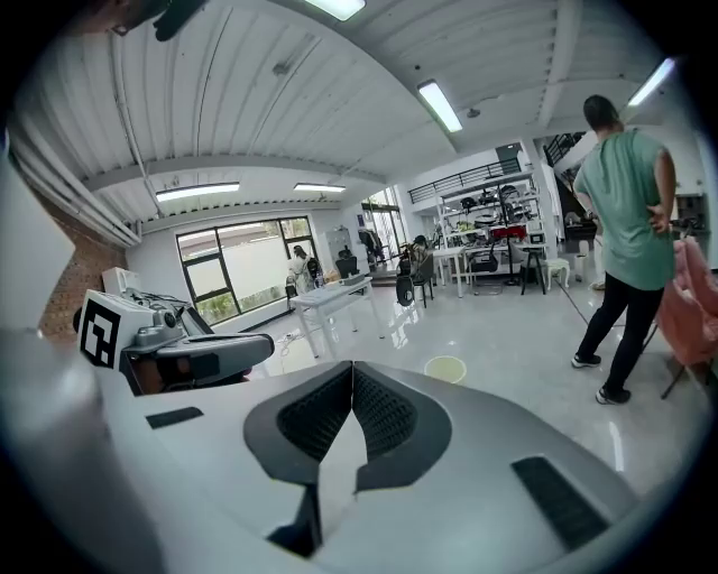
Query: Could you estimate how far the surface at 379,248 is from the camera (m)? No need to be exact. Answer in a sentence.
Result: Along the camera's viewing axis, the surface at 379,248 is 6.2 m out.
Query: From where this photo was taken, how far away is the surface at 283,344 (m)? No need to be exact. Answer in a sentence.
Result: In this image, the depth of the surface at 283,344 is roughly 2.5 m.
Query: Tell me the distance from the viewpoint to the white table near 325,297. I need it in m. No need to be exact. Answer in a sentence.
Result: As far as I can tell, the white table near 325,297 is 1.6 m from the camera.
